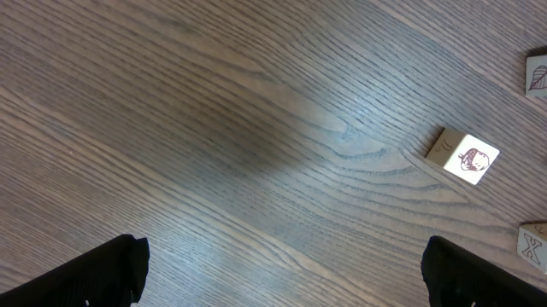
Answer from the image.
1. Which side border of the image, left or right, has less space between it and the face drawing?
Right
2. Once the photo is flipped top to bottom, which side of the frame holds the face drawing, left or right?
Right
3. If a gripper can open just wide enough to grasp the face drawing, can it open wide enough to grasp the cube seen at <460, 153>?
No
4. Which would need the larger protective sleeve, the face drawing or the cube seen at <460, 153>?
The cube
